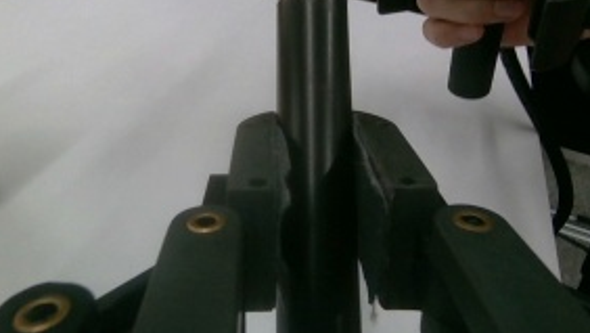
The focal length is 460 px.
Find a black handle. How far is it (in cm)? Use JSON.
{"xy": [473, 57], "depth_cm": 25.7}
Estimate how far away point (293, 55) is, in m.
0.085
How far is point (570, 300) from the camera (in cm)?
5.2
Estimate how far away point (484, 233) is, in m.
0.063
